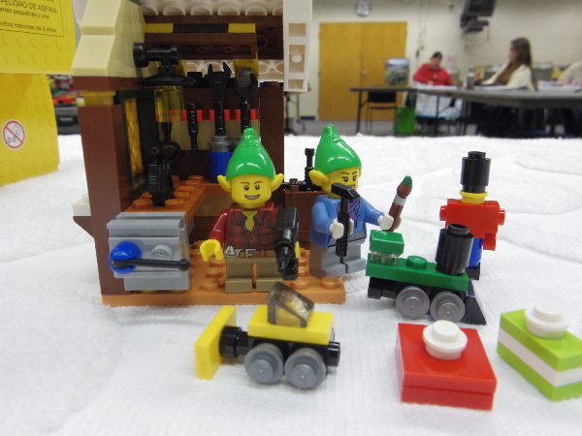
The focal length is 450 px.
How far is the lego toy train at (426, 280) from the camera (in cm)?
11.2
